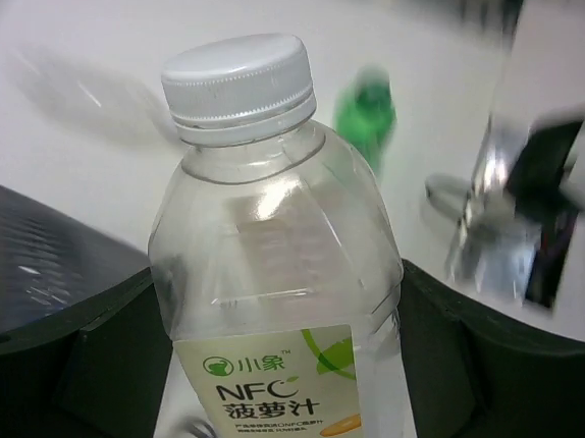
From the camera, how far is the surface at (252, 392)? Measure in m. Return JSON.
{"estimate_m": 0.113}
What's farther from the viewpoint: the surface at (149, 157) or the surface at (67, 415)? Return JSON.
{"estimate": "surface at (149, 157)"}
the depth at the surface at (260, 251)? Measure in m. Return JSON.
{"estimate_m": 0.104}
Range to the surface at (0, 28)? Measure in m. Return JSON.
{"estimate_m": 0.601}
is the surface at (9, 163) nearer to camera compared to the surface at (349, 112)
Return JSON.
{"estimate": false}
